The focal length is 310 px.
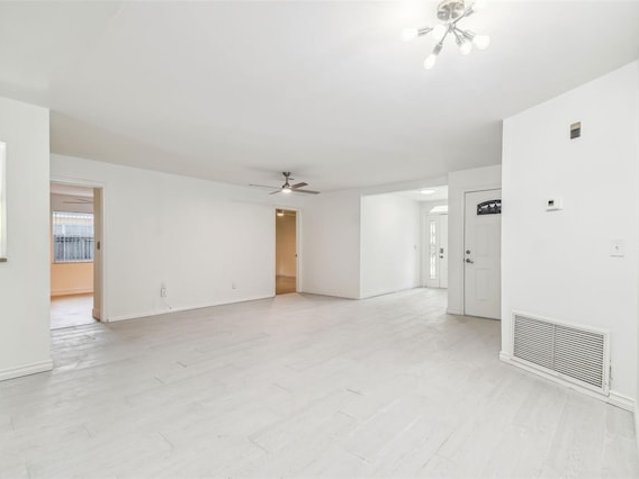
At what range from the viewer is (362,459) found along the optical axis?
5.81 ft

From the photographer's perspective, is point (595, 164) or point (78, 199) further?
point (78, 199)

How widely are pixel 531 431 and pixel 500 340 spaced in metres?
2.18

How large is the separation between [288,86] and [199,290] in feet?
15.4

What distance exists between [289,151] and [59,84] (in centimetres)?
243

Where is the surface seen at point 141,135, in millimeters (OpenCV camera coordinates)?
(-2096, -1225, 3702)

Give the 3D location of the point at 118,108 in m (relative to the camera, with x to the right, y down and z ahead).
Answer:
(-1.89, -1.23, 2.96)

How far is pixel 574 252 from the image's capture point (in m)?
2.60

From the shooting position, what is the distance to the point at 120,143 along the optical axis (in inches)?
157

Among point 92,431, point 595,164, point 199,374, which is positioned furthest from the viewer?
point 199,374

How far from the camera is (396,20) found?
1758 millimetres

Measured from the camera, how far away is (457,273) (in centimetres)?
556

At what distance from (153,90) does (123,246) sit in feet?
11.2

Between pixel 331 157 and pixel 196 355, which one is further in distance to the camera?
pixel 331 157

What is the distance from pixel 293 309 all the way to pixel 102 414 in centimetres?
377

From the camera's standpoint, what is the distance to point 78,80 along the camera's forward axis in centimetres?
249

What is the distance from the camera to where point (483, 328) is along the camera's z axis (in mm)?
4537

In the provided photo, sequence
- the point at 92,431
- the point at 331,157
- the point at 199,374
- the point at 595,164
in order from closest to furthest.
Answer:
the point at 92,431 < the point at 595,164 < the point at 199,374 < the point at 331,157

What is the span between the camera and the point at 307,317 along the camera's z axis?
17.2 ft

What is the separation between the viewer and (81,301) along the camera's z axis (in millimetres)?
6652

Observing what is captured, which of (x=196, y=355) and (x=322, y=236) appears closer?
(x=196, y=355)

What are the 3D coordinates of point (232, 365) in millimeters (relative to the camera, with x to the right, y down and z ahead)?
(-872, 1268, 3146)

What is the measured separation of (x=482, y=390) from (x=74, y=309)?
6.74 m
